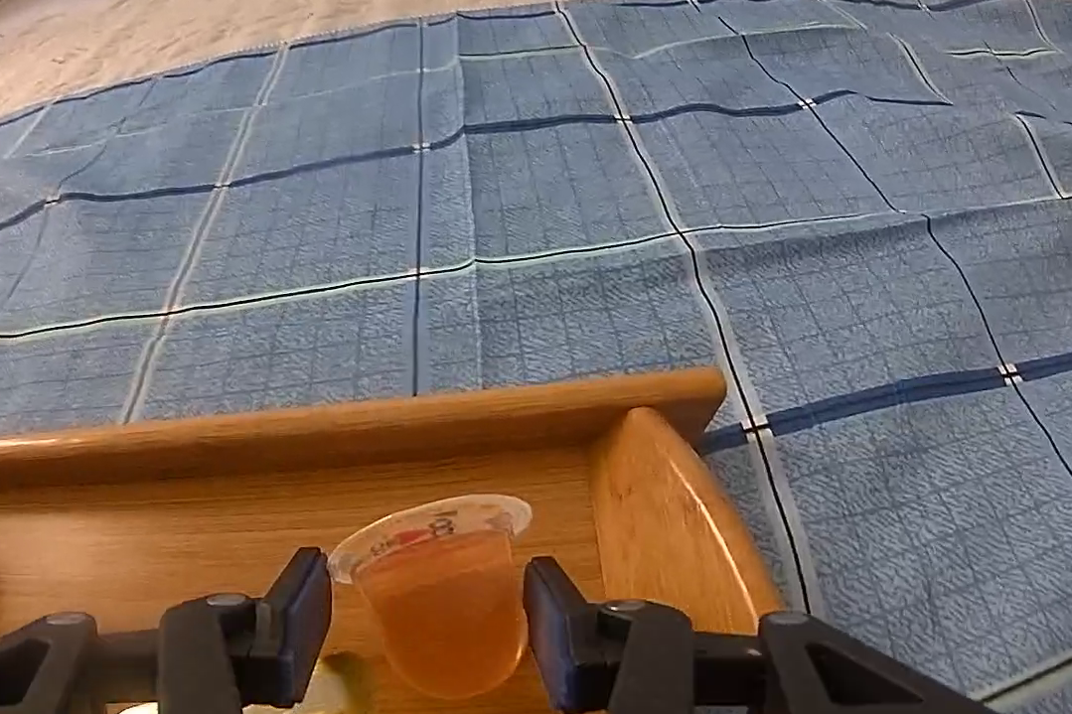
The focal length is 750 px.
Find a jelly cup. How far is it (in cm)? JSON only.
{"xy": [433, 569], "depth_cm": 13.3}
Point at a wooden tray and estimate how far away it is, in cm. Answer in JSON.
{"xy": [118, 524], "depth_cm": 21.6}
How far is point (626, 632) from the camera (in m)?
0.091
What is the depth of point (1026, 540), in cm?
16.1
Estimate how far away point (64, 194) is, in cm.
40.4
